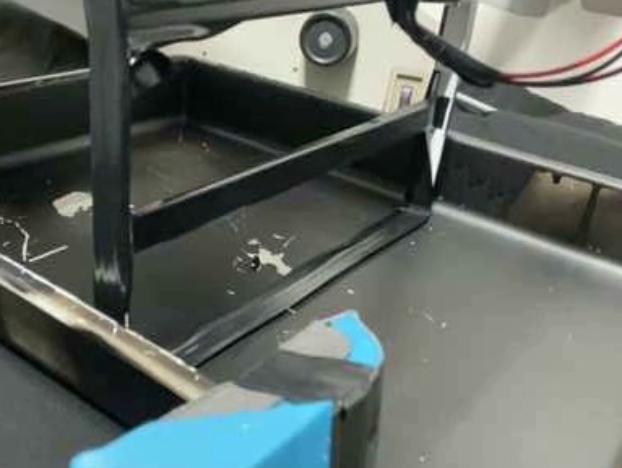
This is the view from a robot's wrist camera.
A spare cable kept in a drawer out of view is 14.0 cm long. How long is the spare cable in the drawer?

The spare cable is 14.0 cm long.

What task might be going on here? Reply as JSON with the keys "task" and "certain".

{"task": "possibly clearing up small pale scraps", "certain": false}

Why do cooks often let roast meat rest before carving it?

Resting helps the meat hold on to its juices when it is cut.

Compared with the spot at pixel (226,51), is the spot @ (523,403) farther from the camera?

No.

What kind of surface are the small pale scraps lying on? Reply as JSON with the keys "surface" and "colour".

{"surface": "flat floor of a shallow tray-like container", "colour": "black"}

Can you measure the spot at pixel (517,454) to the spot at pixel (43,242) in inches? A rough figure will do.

9 in.

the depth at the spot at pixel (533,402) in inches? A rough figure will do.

11 in.

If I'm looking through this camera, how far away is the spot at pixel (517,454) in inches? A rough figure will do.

10 in.

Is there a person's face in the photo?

No, no face is visible.

